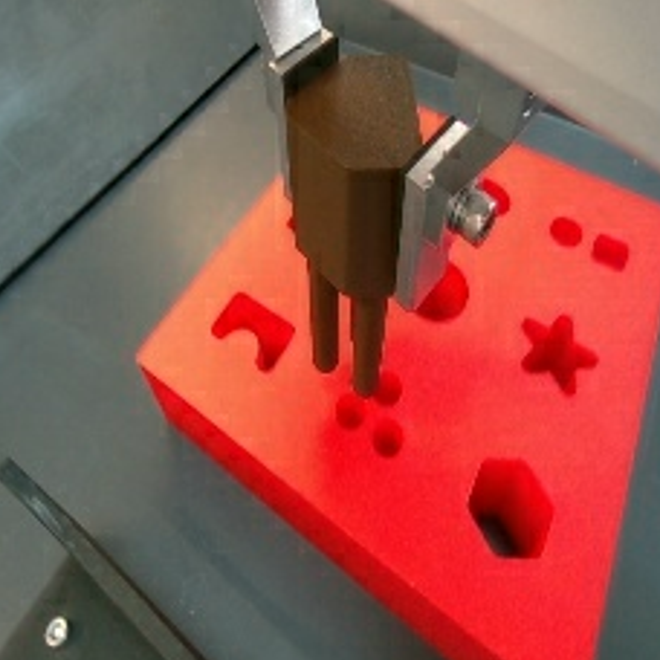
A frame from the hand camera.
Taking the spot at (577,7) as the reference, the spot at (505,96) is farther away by 1.1 in.
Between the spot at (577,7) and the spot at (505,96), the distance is 1.1 in.
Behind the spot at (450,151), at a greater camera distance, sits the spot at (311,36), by 0.9 in.
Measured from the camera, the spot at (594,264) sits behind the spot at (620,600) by 1.3 in.
